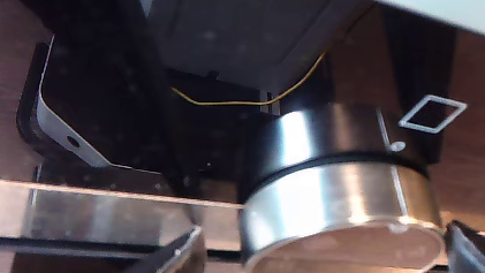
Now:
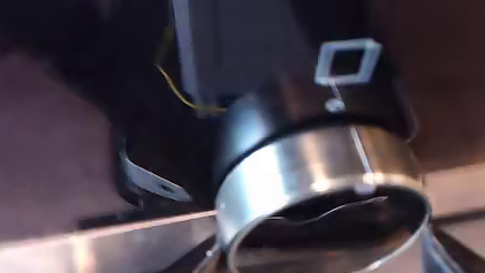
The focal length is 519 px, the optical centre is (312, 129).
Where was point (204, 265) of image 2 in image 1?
on the gripper
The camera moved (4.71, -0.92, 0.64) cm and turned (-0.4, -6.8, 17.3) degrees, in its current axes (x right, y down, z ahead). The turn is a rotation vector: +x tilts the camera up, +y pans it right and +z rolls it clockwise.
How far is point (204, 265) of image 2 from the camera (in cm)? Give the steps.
Same point in image 1: it moves with the camera, so can't triangulate
Estimated depth ≈ 10.7 cm
